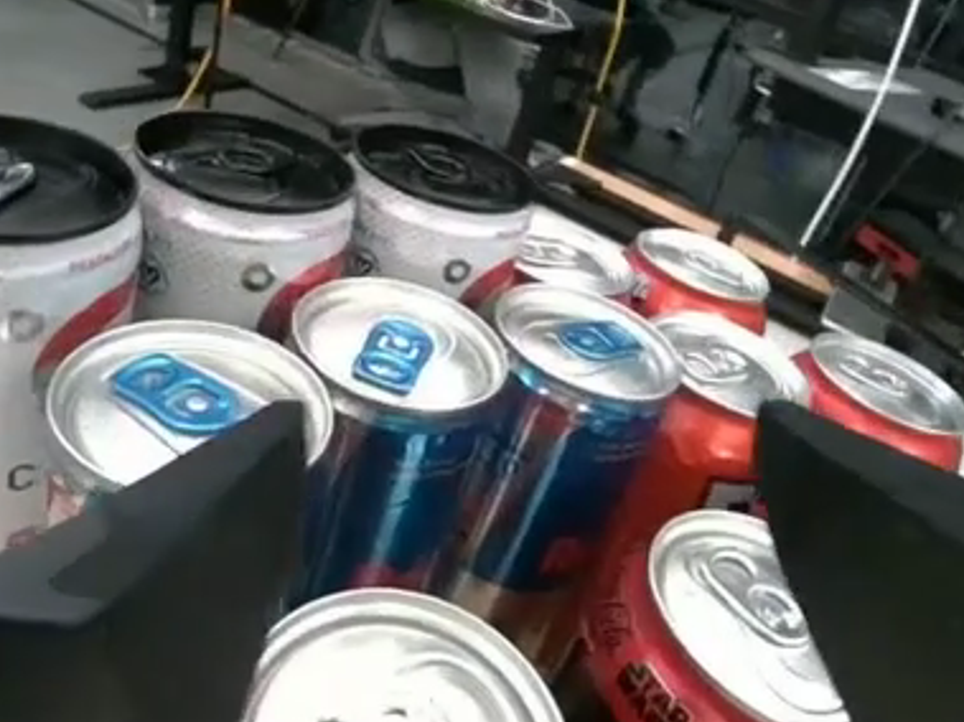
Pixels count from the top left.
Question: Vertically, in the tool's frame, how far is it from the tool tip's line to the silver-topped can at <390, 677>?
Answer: Should be 50 mm down.

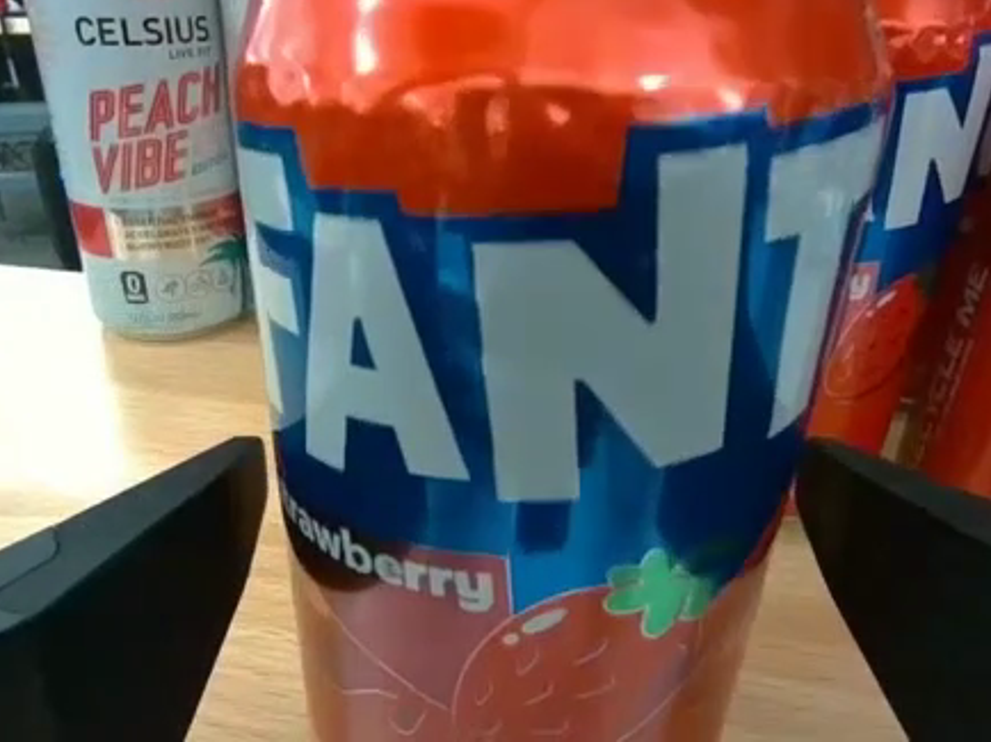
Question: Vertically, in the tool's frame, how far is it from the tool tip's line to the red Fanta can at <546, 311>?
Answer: Should be 37 mm up.

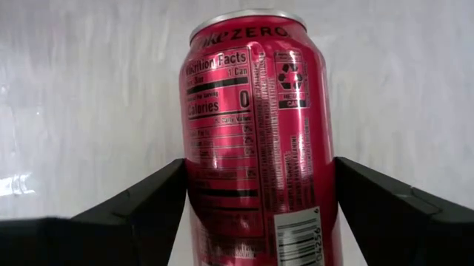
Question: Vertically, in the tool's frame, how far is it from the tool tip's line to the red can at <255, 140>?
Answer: Should be 27 mm up.

